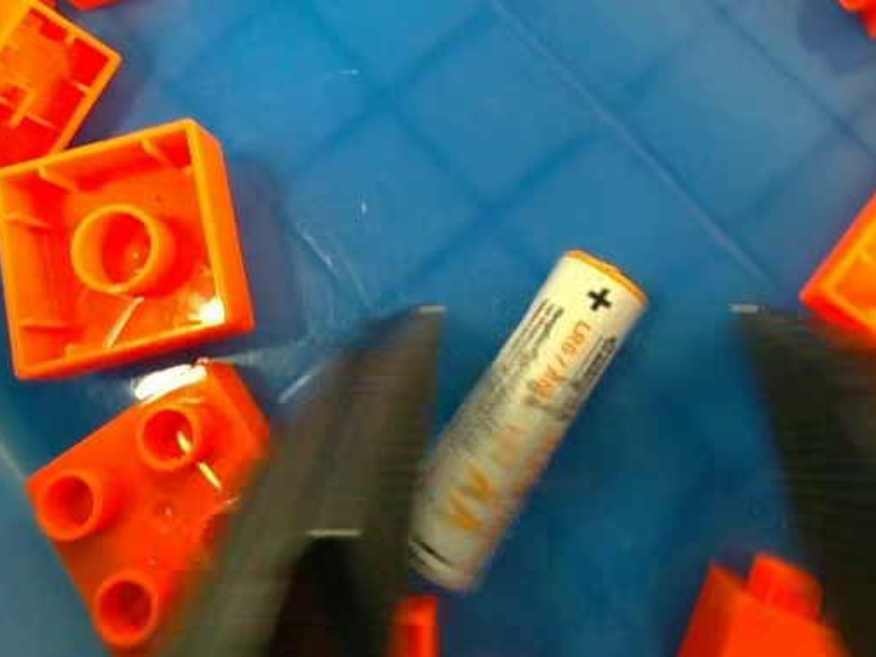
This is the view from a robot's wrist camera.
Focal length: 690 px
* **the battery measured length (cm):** 5.3
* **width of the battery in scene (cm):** 1.5
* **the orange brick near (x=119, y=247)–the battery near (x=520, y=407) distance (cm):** 6.7
